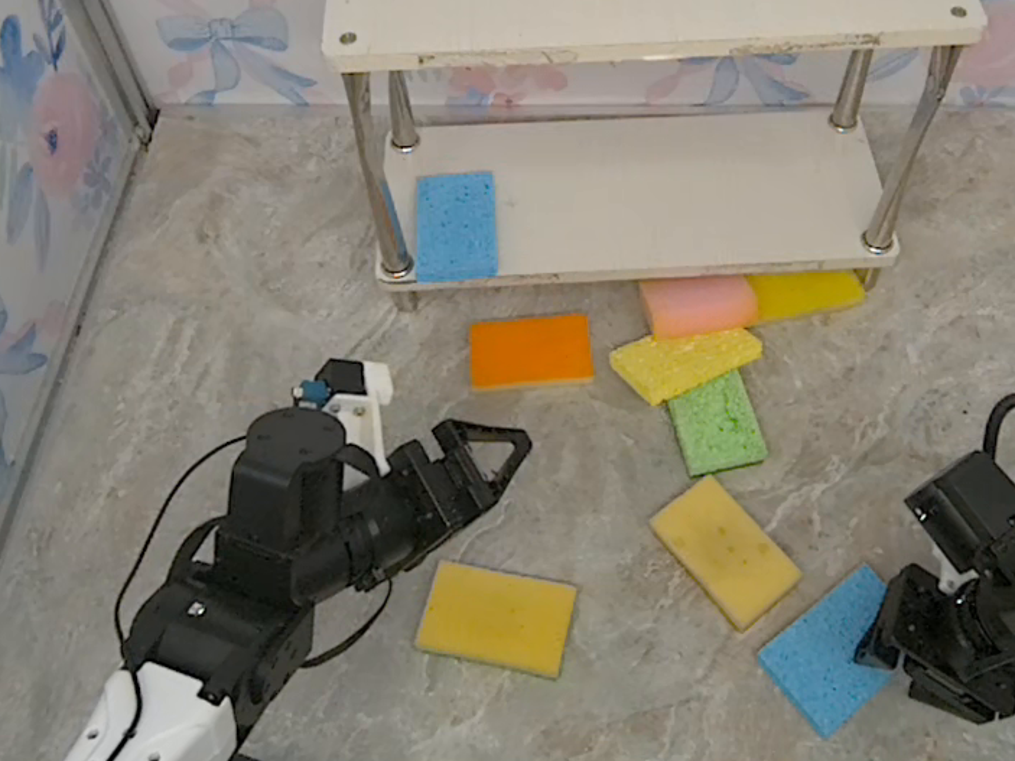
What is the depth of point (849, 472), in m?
0.957
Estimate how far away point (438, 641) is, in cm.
85.3
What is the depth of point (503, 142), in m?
1.115
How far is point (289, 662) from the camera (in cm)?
60.3
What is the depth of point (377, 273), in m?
1.005
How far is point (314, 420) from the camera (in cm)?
64.5
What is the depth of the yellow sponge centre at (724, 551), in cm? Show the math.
Edge pixels: (670, 497), (777, 605)
Real size: about 12.1 cm
Size in pixels = sqrt((777 - 670)^2 + (605 - 497)^2) = 152 px
Focal length: about 1080 px
Depth = focal length * real size / size in pixels = 1080 * 12.1 / 152 = 86.0 cm
